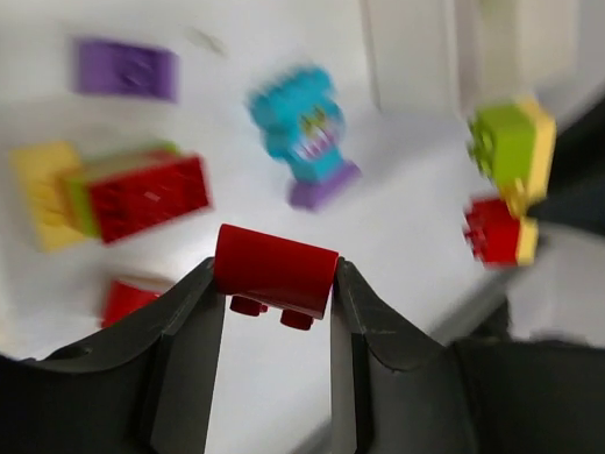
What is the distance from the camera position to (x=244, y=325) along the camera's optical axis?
0.386 metres

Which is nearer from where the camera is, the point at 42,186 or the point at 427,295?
the point at 42,186

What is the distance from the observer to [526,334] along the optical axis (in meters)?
0.813

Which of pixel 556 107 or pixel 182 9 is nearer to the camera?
pixel 182 9

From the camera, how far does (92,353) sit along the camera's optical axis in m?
0.071

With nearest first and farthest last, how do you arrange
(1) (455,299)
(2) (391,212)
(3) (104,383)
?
1. (3) (104,383)
2. (2) (391,212)
3. (1) (455,299)

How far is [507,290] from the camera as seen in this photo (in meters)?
0.724

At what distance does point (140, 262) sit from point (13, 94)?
128 millimetres

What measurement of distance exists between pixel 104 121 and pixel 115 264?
0.307 ft

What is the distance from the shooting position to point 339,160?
38.3 cm

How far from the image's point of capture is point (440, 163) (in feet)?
1.790

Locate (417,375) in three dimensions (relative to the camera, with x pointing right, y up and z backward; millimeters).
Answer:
(10, -13, -42)

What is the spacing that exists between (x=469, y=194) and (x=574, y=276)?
1.235 feet

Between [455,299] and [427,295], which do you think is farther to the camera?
[455,299]

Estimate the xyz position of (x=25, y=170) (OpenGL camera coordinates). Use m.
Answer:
(-0.152, 0.031, -0.242)

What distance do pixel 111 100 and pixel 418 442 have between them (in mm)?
284

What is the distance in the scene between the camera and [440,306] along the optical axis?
605 millimetres

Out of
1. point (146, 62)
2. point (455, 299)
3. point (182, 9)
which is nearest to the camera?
point (146, 62)

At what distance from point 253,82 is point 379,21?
143mm

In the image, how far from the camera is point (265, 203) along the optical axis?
378 mm

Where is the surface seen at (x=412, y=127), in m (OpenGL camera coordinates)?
(0.118, 0.108, -0.496)

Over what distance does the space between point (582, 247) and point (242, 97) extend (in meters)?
0.713

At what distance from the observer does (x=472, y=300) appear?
666 millimetres
